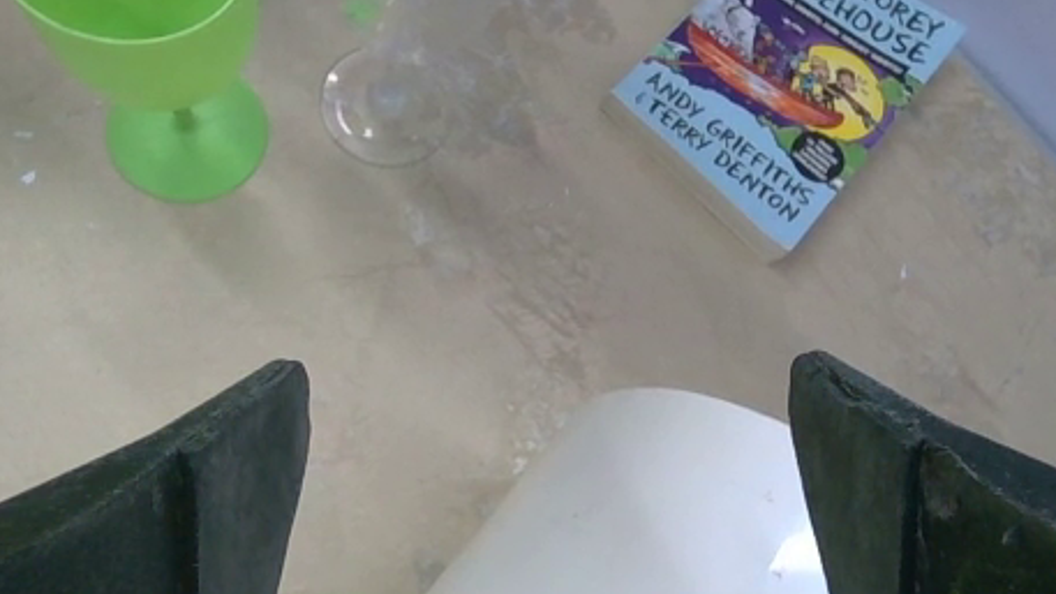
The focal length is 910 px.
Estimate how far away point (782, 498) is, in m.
0.235
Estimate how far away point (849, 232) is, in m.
0.529
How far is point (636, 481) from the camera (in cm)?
25.6
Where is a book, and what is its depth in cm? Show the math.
Position in the image: (770, 95)
Edges: (700, 2), (872, 149)
Size in pixels = sqrt((872 - 700)^2 + (149 - 2)^2) = 226 px
Real size ≈ 13.0 cm
Distance = focal length * real size / size in pixels = 910 * 13.0 / 226 = 52.3 cm
